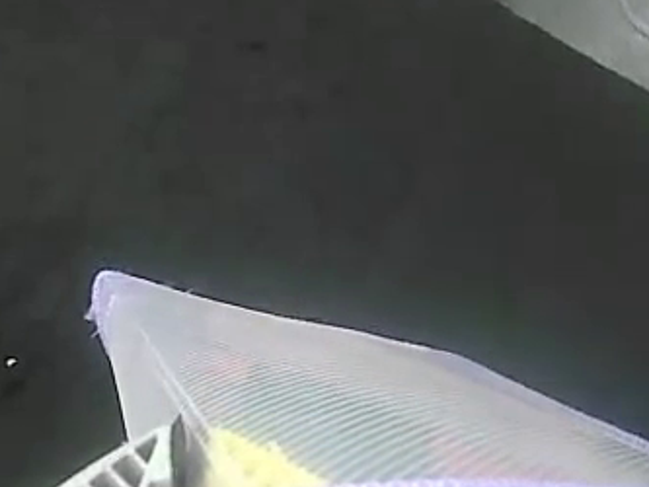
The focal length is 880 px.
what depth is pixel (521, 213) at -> Pixel (521, 213) sits about 13.8 in away.
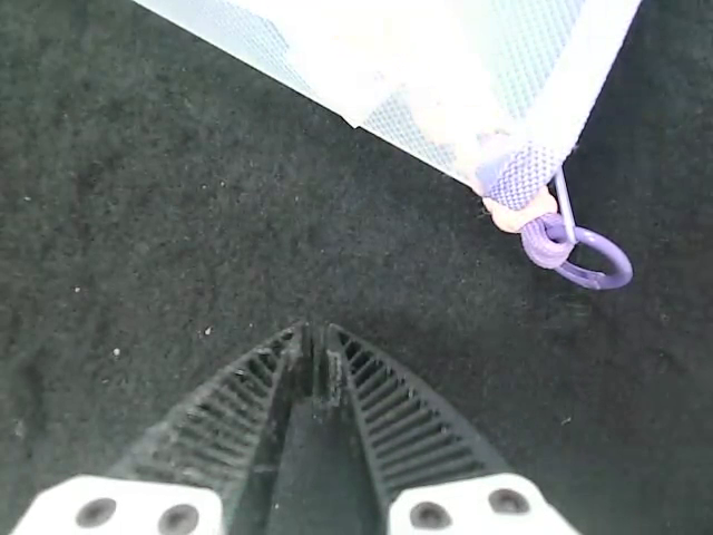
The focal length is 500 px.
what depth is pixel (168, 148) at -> Pixel (168, 148) sits about 5.6 in away.
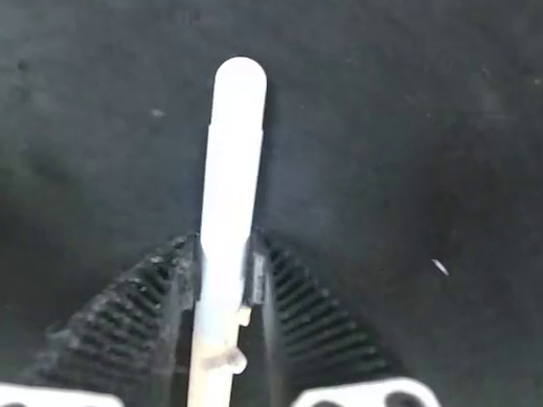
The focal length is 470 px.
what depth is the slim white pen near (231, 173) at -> The slim white pen near (231, 173) sits about 4.9 in away.
